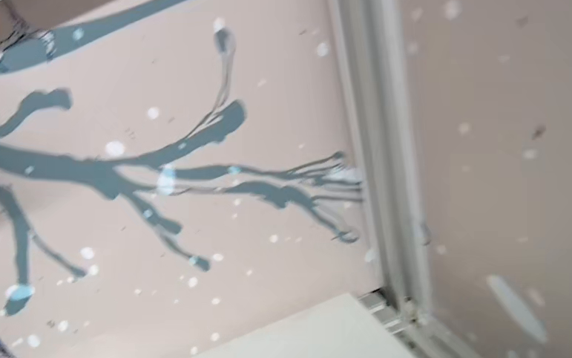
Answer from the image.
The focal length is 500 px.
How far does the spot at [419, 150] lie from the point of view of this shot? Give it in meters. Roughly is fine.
From the lens, the spot at [419, 150] is about 0.54 meters away.
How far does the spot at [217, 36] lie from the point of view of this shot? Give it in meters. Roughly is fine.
From the lens, the spot at [217, 36] is about 0.52 meters away.
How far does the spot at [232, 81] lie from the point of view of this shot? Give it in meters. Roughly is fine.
From the lens, the spot at [232, 81] is about 0.53 meters away.
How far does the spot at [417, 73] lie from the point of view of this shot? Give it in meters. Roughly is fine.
From the lens, the spot at [417, 73] is about 0.50 meters away.
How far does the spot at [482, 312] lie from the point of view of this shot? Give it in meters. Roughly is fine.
From the lens, the spot at [482, 312] is about 0.53 meters away.
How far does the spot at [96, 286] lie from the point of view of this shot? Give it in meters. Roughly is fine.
From the lens, the spot at [96, 286] is about 0.52 meters away.
